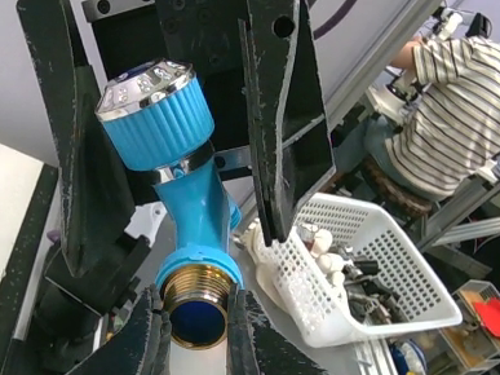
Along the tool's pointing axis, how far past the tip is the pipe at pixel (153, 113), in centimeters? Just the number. 5.0
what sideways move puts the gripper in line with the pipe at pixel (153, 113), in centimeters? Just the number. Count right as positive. -1.6
